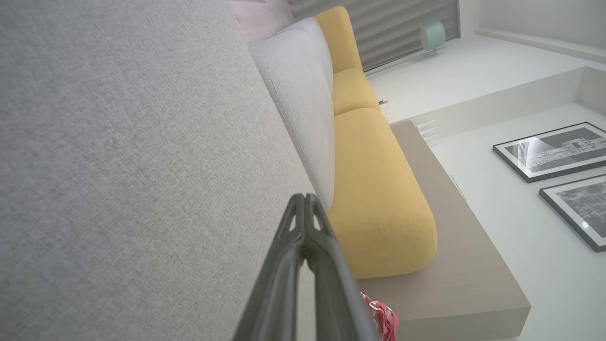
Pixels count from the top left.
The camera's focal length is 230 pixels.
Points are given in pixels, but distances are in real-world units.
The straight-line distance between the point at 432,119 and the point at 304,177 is 1.83 m.
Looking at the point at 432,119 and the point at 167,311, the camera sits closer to the point at 167,311.
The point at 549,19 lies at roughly 2.03 m from the camera.
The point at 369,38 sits 3.25 m from the camera.
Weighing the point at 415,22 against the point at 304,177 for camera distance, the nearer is the point at 304,177.
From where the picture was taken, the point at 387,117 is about 2.05 m away.
